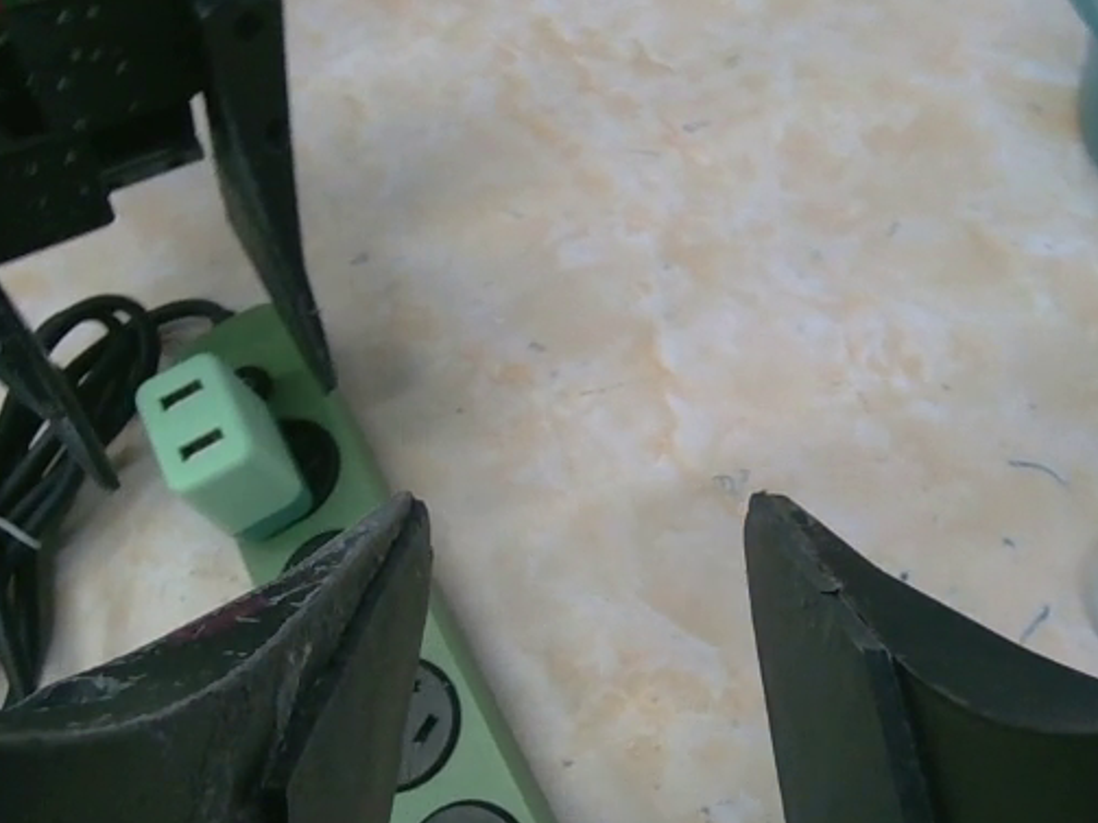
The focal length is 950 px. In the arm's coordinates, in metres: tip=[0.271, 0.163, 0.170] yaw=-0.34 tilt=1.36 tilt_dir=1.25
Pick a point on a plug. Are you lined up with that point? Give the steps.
Plug: pixel (215, 439)
Spot straight below the gripper: (643, 696)
Offset right in the picture ≈ -0.113 m
Offset up in the picture ≈ 0.056 m
Picture right, in the arm's axes = (cos(yaw), sin(yaw)) = (cos(-0.34), sin(-0.34)) = (0.943, -0.333)
Picture up, in the arm's axes = (-sin(yaw), cos(yaw)) = (0.333, 0.943)
Move = offset right * picture right + offset up * picture up = -0.113 * (0.943, -0.333) + 0.056 * (0.333, 0.943) = (-0.088, 0.090) m
New position = tip + move = (0.271, 0.163) + (-0.088, 0.090) = (0.183, 0.253) m
Length of the move = sqrt((-0.088)^2 + 0.090^2) = 0.126 m
Lined up (within 0.02 m)? 0.126 >= 0.02, so no
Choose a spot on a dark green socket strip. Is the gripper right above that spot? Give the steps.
Dark green socket strip: pixel (485, 773)
Spot straight below the gripper: (643, 696)
Offset right in the picture ≈ -0.041 m
Offset up in the picture ≈ -0.024 m
Picture right, in the arm's axes = (cos(yaw), sin(yaw)) = (cos(-0.34), sin(-0.34)) = (0.943, -0.333)
Picture up, in the arm's axes = (-sin(yaw), cos(yaw)) = (0.333, 0.943)
Move = offset right * picture right + offset up * picture up = -0.041 * (0.943, -0.333) + (-0.024) * (0.333, 0.943) = (-0.047, -0.009) m
New position = tip + move = (0.271, 0.163) + (-0.047, -0.009) = (0.224, 0.154) m
Length of the move = sqrt((-0.047)^2 + (-0.009)^2) = 0.048 m
Lined up (within 0.02 m)? 0.048 >= 0.02, so no
